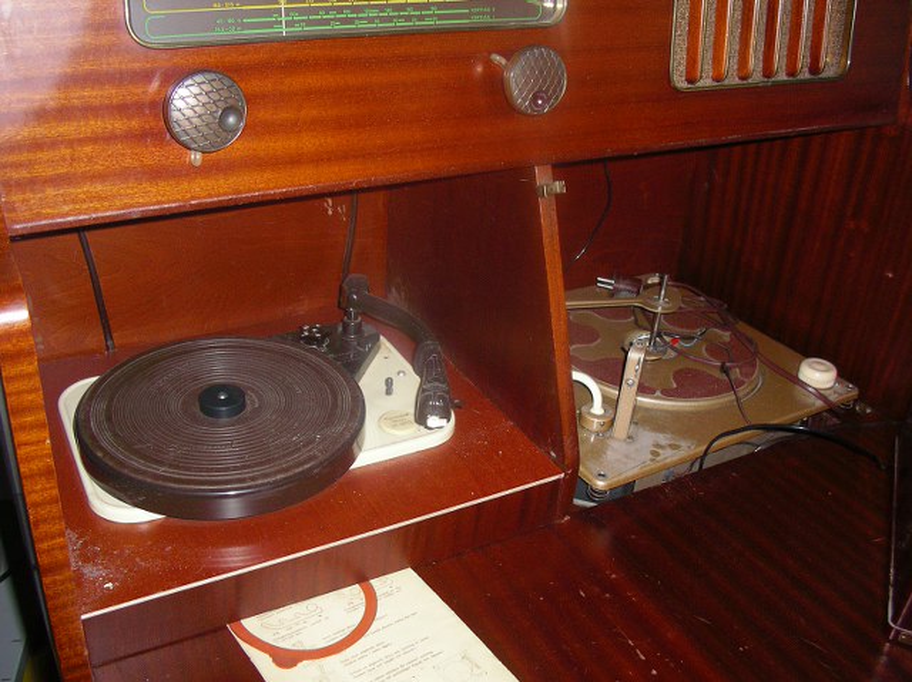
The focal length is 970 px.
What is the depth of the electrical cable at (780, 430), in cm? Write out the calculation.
Edges: (697, 460), (880, 459)
Actual size ~ 18.5 cm
Apparent size = sqrt((880 - 697)**2 + (460 - 459)**2) = 183 px
Depth = focal length * actual size / apparent size = 970 * 18.5 / 183 = 98.1 cm
